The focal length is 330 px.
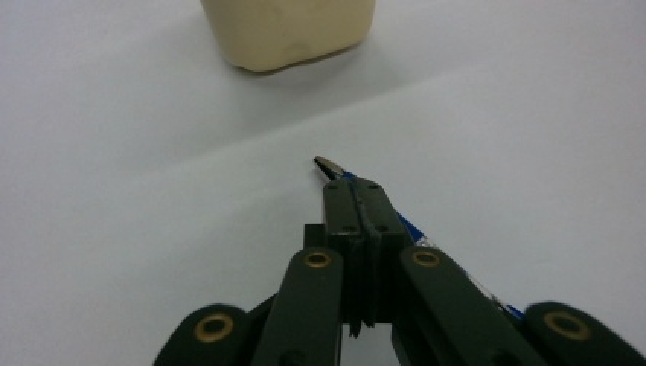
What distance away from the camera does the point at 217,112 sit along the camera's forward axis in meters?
0.16

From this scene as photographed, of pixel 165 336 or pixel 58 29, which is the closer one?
pixel 165 336

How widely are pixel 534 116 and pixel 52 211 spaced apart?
222 mm

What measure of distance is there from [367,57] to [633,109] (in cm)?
13.2

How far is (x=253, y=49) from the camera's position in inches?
6.04

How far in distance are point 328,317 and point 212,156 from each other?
0.12m

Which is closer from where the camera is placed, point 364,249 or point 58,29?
point 364,249

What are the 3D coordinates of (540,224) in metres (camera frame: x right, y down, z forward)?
(0.088, 0.017, 0.132)

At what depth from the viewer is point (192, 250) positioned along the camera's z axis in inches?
5.11

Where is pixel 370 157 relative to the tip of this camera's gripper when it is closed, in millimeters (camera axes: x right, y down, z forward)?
(12, -19, 35)

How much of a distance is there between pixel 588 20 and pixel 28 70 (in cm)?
31.8

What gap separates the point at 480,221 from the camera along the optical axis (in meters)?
0.13

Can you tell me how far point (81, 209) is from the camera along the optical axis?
0.14 metres

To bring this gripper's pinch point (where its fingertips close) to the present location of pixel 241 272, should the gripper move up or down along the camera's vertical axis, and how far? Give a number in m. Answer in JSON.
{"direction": "down", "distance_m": 0.026}

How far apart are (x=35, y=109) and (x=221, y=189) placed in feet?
0.37

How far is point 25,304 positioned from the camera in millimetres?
121

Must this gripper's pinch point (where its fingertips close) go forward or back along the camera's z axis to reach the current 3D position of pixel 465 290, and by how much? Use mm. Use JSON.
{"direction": "back", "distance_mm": 54}

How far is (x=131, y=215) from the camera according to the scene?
0.450 feet

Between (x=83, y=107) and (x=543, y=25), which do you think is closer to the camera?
(x=83, y=107)

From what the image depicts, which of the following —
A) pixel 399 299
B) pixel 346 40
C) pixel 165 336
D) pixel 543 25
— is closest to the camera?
pixel 399 299

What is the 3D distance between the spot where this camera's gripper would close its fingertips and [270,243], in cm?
3.8

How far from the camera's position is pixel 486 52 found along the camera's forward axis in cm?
18.0

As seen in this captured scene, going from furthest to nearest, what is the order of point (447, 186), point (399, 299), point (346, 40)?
1. point (346, 40)
2. point (447, 186)
3. point (399, 299)

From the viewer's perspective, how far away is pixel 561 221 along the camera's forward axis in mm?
133

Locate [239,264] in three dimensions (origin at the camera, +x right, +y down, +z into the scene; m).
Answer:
(-0.032, 0.031, 0.127)

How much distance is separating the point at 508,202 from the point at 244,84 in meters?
0.14

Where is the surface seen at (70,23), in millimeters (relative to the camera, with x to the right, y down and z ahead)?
(-153, -97, 200)
